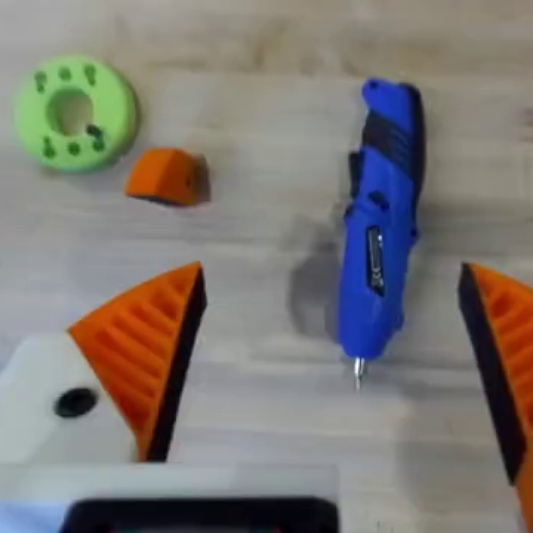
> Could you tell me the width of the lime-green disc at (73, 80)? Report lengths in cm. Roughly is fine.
9
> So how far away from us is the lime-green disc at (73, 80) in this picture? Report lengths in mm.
405
